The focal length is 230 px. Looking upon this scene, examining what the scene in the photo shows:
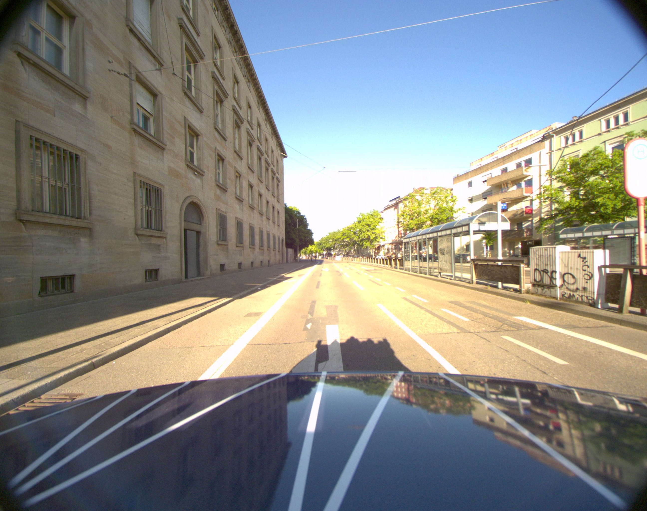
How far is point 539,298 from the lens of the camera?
6.61 metres

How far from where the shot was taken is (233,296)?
9.17 m

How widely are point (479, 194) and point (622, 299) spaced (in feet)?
132

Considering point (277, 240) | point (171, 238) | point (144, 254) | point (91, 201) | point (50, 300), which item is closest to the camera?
point (50, 300)

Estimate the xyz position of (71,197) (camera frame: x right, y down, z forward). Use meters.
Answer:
(-7.55, -1.79, 6.78)

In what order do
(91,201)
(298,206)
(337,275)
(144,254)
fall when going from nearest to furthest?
(91,201) → (144,254) → (337,275) → (298,206)

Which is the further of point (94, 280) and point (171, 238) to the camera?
point (171, 238)

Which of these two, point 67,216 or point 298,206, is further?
point 298,206

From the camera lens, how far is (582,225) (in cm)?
2259

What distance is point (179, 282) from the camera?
11444mm

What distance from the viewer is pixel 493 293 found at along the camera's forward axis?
7.94m

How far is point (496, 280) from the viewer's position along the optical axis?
320 inches

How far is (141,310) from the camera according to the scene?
6.77 metres

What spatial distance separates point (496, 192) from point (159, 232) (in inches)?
1687

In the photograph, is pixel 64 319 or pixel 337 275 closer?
pixel 64 319

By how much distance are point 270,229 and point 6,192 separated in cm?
2556

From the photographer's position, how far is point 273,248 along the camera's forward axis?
31.9m

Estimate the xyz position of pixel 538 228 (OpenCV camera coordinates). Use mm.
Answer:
(23378, -3254, 24822)

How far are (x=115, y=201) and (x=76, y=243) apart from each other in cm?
207

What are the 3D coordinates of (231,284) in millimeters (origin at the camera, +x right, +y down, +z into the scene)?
(-5222, 1457, 12698)

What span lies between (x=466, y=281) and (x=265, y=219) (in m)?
22.8

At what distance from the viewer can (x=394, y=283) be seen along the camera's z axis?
1229cm

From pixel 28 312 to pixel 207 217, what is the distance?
30.9 ft
